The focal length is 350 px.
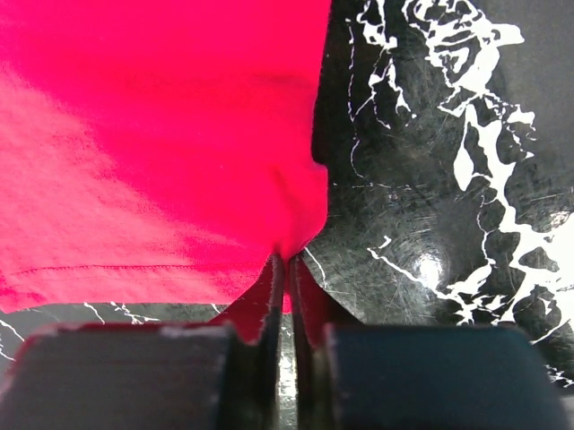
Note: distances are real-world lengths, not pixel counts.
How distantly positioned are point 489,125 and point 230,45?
0.288 feet

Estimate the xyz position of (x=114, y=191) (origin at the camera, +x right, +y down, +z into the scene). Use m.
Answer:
(-0.071, -0.011, 0.141)

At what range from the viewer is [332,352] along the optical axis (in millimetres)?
38

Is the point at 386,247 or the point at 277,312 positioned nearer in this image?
the point at 277,312

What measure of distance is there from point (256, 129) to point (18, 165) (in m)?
0.100

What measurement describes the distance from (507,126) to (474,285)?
0.069 m

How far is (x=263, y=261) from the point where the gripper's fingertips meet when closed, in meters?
0.011

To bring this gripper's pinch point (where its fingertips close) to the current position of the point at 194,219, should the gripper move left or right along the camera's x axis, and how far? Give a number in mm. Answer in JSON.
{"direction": "left", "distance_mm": 38}

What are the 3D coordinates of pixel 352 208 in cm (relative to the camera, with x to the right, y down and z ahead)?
(2.4, -0.4, 13.6)

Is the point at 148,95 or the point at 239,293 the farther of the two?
the point at 239,293

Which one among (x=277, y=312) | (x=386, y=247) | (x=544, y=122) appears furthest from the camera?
(x=386, y=247)

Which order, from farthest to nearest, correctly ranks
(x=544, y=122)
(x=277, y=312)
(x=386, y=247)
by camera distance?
(x=386, y=247)
(x=544, y=122)
(x=277, y=312)

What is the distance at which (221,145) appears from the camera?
0.415ft

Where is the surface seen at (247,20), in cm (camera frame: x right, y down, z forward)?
(-1.3, -6.0, 10.4)

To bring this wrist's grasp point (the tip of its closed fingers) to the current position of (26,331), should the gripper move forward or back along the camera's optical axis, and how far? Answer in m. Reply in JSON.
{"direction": "forward", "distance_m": 0.048}

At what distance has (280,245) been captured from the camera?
14.6 centimetres

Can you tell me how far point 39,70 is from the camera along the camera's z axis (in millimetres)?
118

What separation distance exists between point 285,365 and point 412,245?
0.098 metres

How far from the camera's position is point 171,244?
0.500ft

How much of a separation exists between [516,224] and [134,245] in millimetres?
157

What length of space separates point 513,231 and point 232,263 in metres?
0.114

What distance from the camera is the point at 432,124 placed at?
116 millimetres

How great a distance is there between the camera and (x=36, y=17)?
11.0cm

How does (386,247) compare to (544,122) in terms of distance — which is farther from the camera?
(386,247)

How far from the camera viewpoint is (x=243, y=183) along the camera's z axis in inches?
5.25

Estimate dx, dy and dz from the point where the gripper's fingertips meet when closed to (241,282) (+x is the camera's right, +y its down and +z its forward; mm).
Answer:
(-20, 10, 10)

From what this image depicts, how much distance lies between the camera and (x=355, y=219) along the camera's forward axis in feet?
0.455
